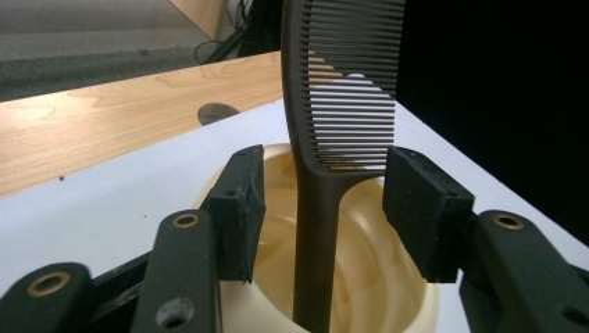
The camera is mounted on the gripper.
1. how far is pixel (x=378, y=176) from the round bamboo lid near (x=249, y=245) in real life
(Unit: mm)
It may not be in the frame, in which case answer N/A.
N/A
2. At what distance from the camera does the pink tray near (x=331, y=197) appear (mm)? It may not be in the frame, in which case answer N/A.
N/A
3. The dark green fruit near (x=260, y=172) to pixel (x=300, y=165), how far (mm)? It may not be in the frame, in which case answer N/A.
N/A
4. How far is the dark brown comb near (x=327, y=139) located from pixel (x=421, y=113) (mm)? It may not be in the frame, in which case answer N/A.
1072 mm.
